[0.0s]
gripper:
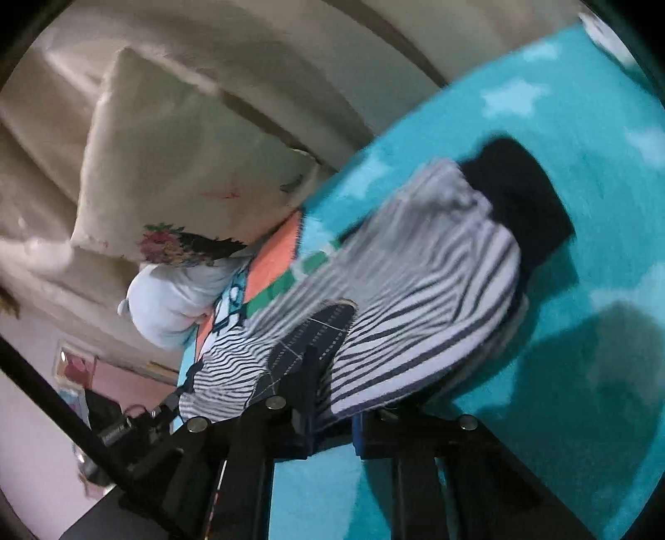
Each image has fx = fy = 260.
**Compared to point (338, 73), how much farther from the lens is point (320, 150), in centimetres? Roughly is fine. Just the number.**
8

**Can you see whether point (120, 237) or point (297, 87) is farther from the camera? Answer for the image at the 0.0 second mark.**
point (120, 237)

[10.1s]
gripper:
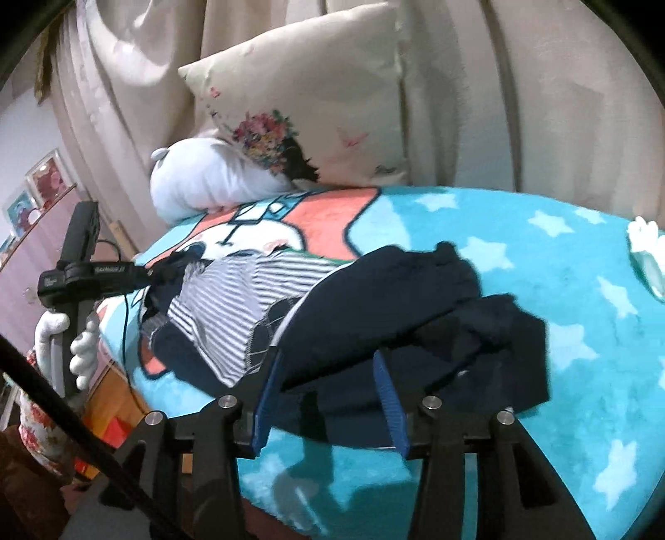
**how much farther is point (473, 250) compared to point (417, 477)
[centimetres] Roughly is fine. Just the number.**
11

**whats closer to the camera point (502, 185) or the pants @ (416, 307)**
pants @ (416, 307)

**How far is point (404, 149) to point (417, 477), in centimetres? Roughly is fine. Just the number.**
37

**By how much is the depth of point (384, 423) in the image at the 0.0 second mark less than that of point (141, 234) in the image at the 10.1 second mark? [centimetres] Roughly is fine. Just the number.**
98

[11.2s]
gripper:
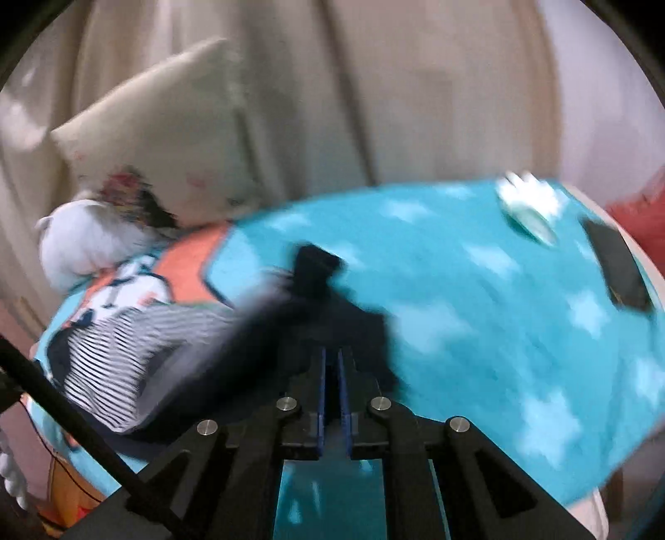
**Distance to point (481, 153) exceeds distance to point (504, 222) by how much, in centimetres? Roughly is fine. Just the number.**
6

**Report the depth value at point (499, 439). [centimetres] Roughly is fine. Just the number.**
10

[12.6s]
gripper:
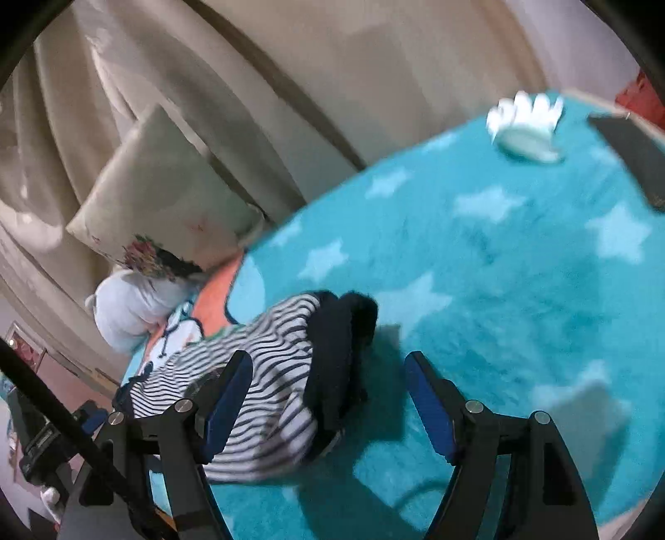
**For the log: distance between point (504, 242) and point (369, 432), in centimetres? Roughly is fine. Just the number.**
13

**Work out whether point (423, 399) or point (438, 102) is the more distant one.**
point (438, 102)

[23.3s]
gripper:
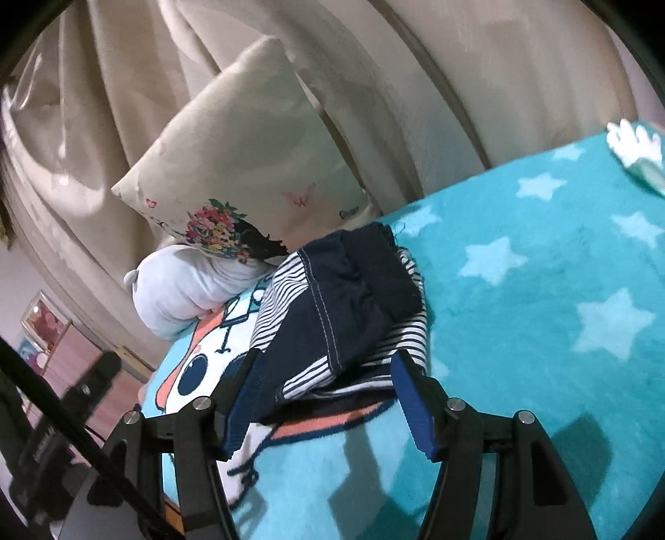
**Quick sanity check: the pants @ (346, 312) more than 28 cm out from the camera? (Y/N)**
N

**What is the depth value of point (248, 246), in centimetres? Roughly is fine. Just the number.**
35

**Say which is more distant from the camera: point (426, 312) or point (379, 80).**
point (379, 80)

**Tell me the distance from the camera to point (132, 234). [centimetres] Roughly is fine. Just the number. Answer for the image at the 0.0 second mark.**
23

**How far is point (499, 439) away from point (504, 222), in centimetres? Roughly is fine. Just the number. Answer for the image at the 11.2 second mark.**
23

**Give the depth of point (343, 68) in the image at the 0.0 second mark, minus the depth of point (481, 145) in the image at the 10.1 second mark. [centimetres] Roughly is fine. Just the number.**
-9

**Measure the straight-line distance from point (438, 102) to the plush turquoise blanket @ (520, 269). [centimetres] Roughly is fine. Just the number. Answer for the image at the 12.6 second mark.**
27

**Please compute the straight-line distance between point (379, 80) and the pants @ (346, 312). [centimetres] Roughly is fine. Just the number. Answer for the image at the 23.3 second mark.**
26

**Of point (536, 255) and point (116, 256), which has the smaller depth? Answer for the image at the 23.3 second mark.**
point (536, 255)

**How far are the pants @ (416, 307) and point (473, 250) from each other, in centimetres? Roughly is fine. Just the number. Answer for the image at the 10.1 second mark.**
12

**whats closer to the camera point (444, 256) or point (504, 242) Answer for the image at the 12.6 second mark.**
point (504, 242)

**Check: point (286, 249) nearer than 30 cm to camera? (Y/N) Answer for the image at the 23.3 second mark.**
N

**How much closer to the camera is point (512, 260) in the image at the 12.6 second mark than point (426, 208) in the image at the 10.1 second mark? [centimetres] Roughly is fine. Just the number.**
17

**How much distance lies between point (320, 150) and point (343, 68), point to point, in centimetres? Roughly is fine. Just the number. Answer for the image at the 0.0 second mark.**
10

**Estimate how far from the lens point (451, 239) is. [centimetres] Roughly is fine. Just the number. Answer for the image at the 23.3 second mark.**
22

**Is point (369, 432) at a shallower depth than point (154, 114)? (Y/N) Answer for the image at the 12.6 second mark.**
Y

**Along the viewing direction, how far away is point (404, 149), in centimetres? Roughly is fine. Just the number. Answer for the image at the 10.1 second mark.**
32

